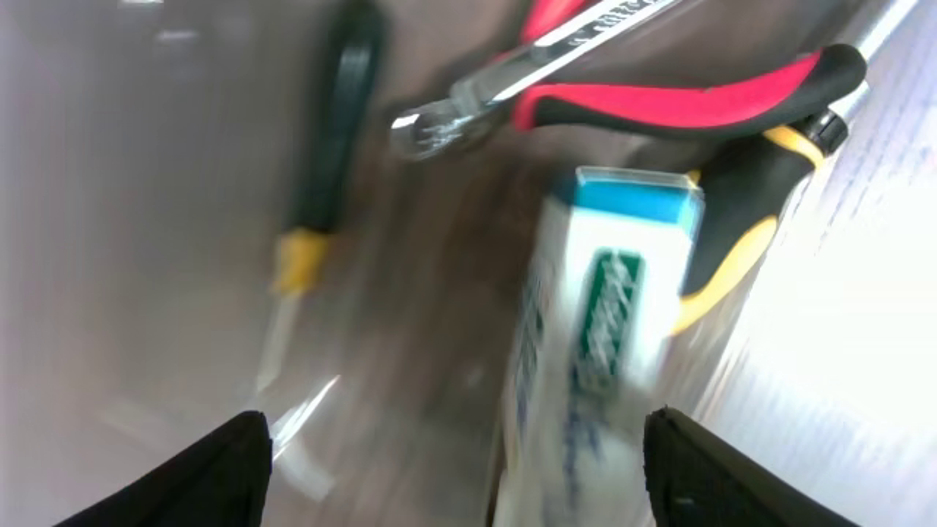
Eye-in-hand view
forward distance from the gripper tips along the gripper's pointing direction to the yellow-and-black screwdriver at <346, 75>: 3.9 in
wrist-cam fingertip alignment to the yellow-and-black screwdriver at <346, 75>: left by 1.6 in, up by 2.3 in
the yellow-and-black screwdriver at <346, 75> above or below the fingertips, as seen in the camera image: above
